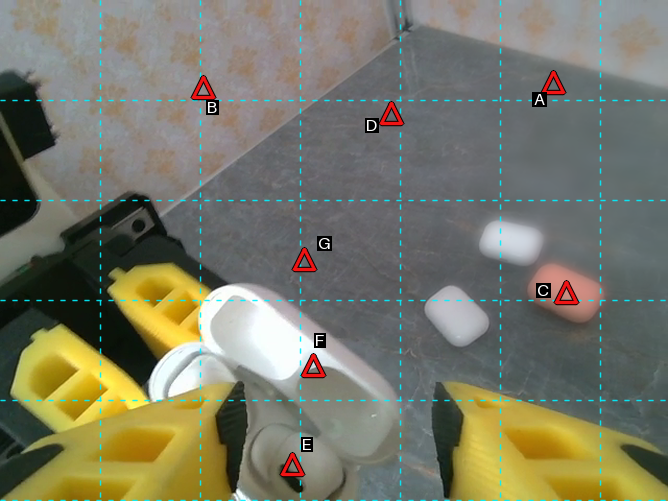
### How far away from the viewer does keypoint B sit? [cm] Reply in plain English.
In camera coordinates, keypoint B has a depth of 67.3 centimeters.

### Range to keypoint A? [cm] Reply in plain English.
In camera coordinates, keypoint A has a depth of 56.6 centimeters.

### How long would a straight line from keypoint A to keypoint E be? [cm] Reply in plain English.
Measured in 3D, the distance from keypoint A to keypoint E is 63.3 centimeters.

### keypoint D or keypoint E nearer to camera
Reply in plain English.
Of the two, keypoint D and keypoint E, the one nearest the camera is keypoint E.

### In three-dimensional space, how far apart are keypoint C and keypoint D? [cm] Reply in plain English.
Keypoint D lies at a distance from keypoint C of about 38.5 centimeters.

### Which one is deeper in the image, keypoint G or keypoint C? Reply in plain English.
Between keypoint G and keypoint C, the one that lies farther from the camera is keypoint G.

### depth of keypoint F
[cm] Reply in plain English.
Along the camera's viewing axis, keypoint F is 9.8 centimeters out.

